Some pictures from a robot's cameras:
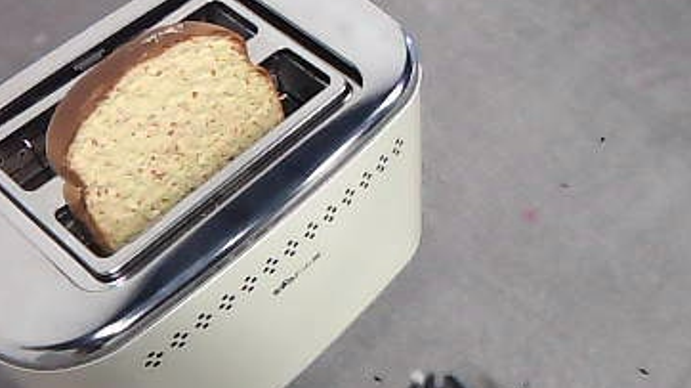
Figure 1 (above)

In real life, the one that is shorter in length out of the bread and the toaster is the bread.
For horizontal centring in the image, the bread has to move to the right.
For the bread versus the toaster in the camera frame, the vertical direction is up.
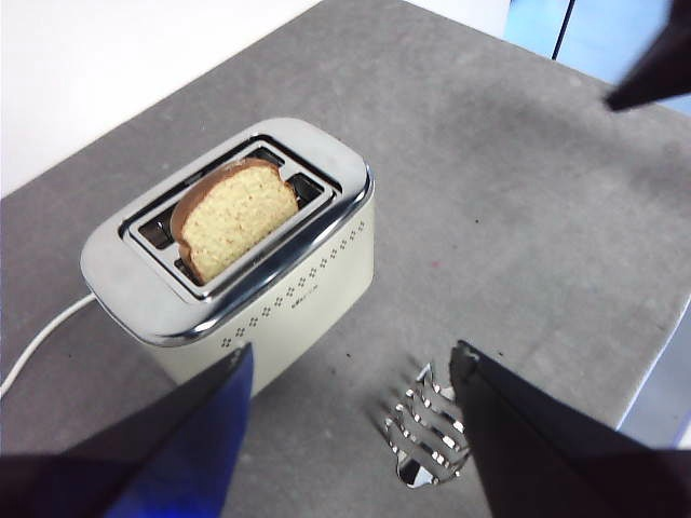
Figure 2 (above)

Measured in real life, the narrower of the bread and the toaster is the bread.
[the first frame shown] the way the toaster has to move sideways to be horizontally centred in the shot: right.
